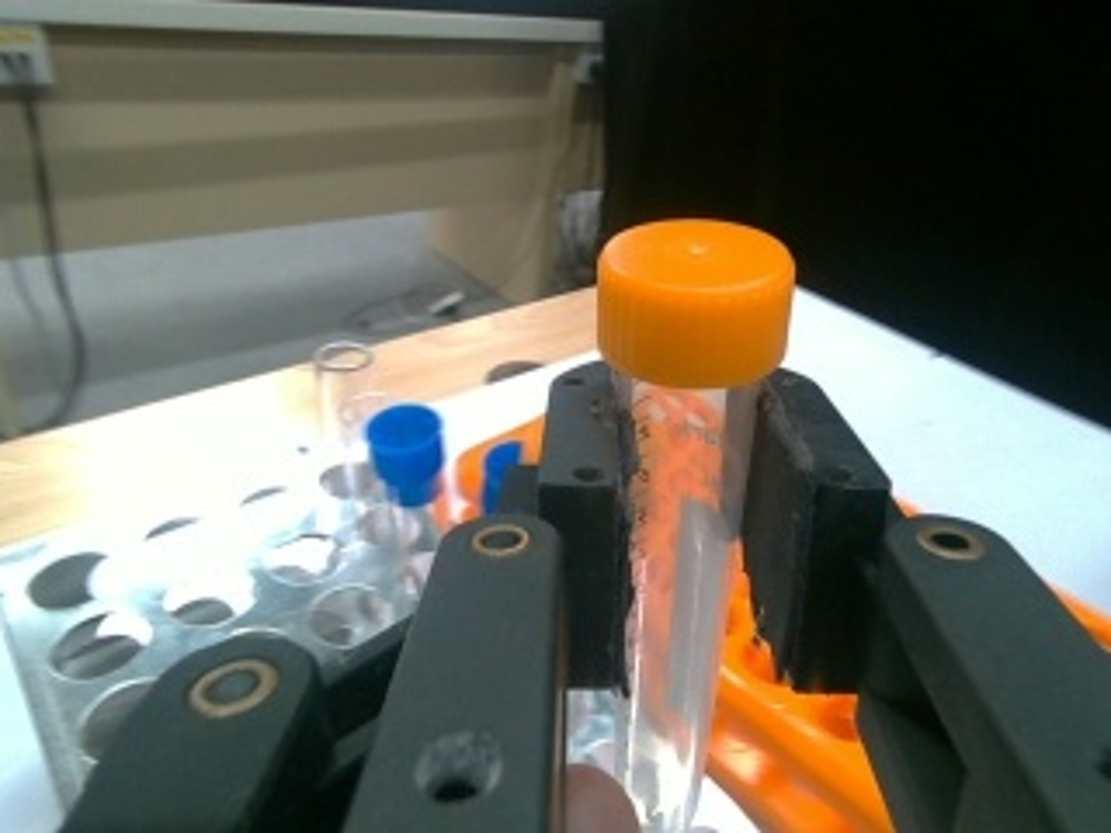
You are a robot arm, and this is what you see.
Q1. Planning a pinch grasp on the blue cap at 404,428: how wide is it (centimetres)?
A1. About 1.4 centimetres across.

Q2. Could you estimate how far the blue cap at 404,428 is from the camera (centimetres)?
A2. The camera is 16.1 centimetres from the blue cap at 404,428.

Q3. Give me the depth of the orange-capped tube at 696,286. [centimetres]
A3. I'd say 8.0 centimetres.

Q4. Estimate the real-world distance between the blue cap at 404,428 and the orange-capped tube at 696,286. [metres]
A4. Roughly 0.097 metres.

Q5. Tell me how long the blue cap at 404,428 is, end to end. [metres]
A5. About 0.022 metres, I think.

